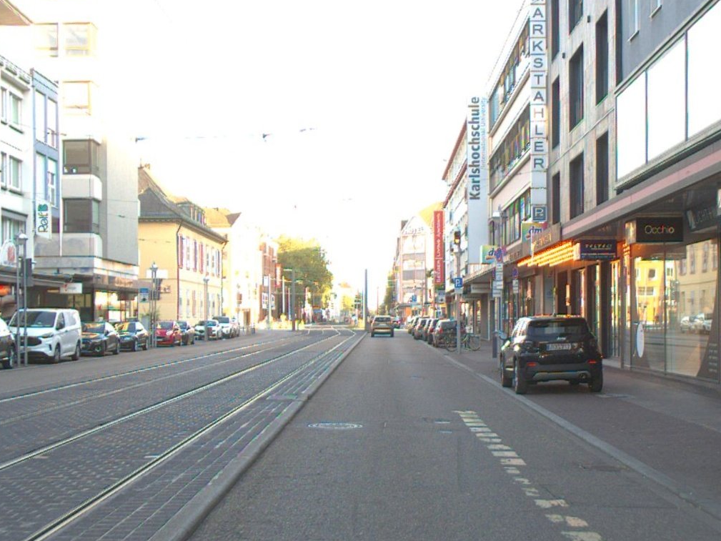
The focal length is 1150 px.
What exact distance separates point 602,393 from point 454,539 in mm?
15379

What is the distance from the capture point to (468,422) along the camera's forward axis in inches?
678

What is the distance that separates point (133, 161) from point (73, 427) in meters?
62.2

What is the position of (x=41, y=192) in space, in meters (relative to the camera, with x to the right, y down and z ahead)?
(-15.32, -3.55, 56.14)

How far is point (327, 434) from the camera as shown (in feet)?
49.6

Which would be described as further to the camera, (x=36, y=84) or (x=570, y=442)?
(x=36, y=84)

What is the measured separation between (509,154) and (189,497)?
52560 millimetres

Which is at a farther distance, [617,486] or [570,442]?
[570,442]

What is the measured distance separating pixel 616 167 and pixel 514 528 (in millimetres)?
21749

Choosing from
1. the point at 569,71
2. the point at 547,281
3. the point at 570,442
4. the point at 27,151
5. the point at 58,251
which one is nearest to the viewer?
the point at 570,442

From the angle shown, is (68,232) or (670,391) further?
(68,232)

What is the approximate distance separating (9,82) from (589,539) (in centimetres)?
4872

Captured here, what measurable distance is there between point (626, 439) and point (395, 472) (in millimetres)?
4308

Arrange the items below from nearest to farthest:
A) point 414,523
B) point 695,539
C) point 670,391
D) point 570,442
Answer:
point 695,539 → point 414,523 → point 570,442 → point 670,391

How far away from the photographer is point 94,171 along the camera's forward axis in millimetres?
68974

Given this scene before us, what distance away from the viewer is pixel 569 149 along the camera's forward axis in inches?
1579

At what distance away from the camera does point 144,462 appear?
38.2 ft

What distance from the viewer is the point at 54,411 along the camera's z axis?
18.3 meters

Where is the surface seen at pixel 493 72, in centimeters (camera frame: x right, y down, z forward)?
(814, -1150, 7060)

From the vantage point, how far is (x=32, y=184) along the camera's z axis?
54526 millimetres

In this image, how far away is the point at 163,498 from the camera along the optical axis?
30.1 feet

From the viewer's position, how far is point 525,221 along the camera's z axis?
53.8 metres

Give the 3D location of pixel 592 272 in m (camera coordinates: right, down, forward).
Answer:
(7.69, 0.06, 37.97)
